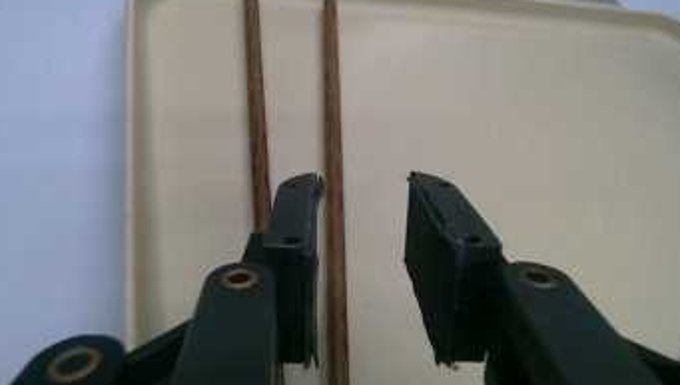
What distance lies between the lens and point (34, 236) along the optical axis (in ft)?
0.41

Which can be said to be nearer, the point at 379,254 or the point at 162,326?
the point at 162,326

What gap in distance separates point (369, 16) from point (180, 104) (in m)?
0.12

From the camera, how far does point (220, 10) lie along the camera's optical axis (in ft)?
0.66

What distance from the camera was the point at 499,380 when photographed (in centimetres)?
7.2

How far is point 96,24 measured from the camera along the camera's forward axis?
0.18 meters

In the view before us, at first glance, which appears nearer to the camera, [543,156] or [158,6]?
[158,6]

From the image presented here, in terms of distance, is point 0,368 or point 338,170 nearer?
point 0,368

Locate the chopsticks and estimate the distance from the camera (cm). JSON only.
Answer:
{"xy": [330, 126], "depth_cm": 17.8}

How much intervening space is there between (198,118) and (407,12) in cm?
14.3

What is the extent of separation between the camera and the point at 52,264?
0.12 m

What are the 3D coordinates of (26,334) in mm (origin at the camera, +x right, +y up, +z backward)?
(-84, -38, -111)

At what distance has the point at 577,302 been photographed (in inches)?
2.61

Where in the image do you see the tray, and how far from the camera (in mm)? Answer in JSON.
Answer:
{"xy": [543, 146], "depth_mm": 215}

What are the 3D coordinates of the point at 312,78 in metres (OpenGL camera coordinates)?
(-0.013, 0.051, -0.194)

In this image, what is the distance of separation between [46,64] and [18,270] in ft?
0.28

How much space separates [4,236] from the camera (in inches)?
4.82

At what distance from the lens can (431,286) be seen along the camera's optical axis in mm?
86

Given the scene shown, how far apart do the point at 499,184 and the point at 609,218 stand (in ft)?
0.18
